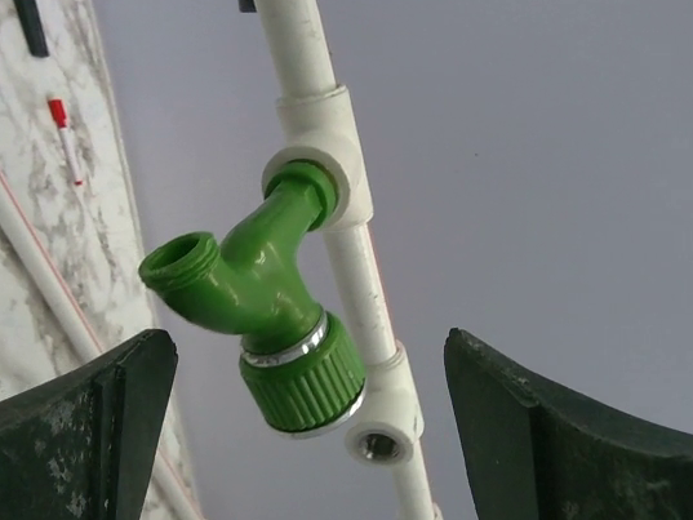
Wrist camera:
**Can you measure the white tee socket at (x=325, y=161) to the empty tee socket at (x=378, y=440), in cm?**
16.2 cm

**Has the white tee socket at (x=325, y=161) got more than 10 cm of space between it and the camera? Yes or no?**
yes

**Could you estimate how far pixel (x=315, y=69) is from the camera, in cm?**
21.6 cm

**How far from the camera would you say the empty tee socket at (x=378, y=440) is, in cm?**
28.2 cm

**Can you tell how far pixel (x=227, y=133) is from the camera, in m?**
0.724 m

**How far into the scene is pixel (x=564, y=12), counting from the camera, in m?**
0.616 m

